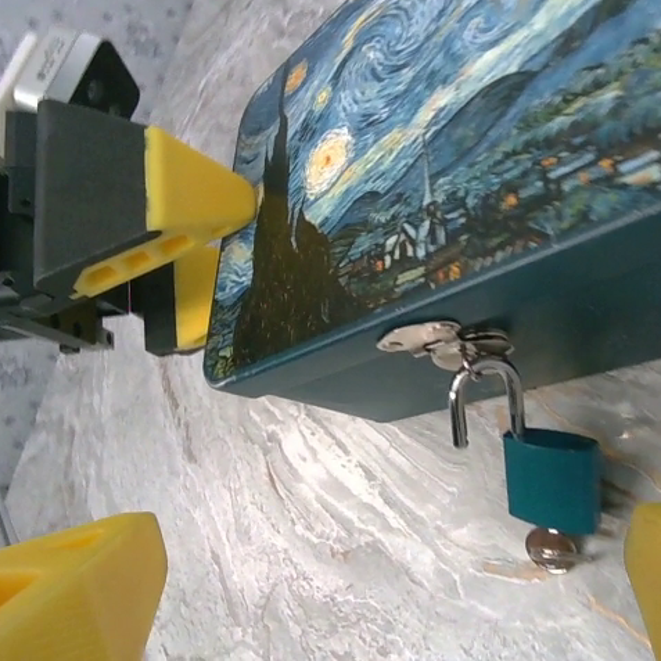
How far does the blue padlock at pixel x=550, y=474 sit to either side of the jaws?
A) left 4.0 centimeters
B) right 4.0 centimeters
B) right 4.0 centimeters
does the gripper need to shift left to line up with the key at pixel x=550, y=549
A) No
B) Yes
A) No
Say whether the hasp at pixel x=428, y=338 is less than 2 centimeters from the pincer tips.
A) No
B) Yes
A) No
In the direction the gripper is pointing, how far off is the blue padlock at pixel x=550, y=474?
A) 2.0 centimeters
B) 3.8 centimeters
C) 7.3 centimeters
B) 3.8 centimeters
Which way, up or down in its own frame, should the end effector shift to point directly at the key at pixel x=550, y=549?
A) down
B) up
A) down
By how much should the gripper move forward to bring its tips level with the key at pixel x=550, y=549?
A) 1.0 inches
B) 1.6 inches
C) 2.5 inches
B) 1.6 inches
